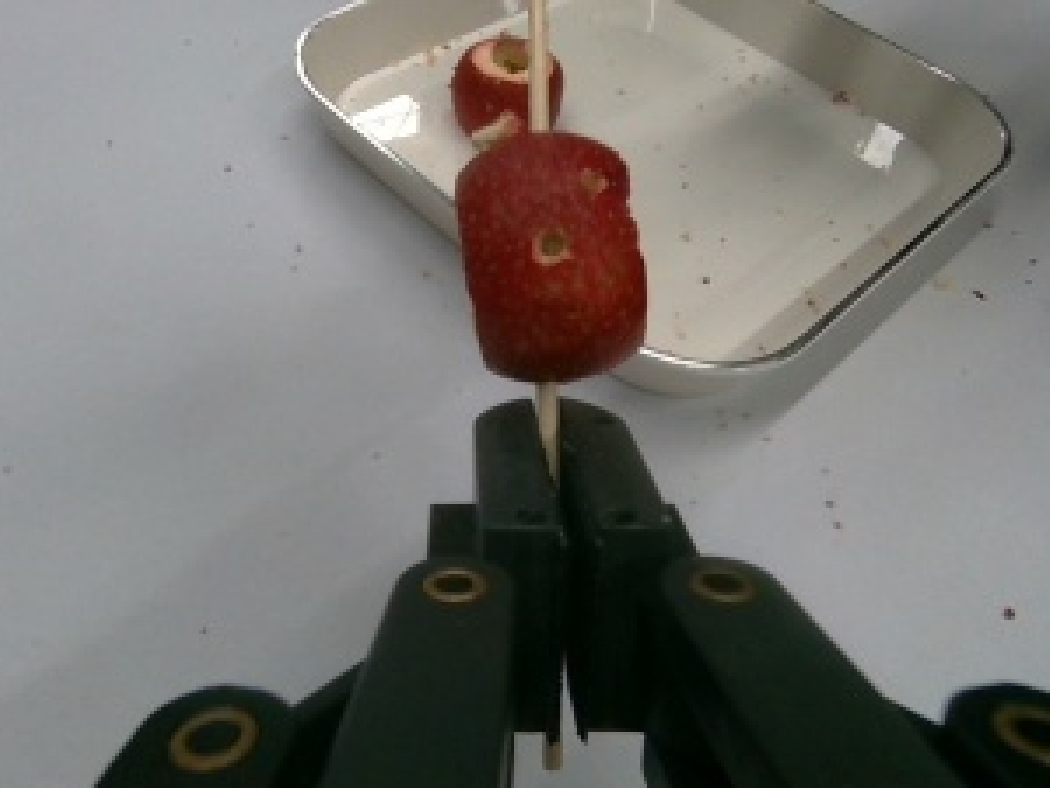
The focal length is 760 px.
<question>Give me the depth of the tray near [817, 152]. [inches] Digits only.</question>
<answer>8.4</answer>
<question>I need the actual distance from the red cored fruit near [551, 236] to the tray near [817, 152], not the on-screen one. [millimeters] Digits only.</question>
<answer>169</answer>
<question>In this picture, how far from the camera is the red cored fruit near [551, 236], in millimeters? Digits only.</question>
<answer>82</answer>
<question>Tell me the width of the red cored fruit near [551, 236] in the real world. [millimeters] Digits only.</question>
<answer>19</answer>
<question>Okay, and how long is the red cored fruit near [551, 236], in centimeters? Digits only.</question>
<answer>2.8</answer>
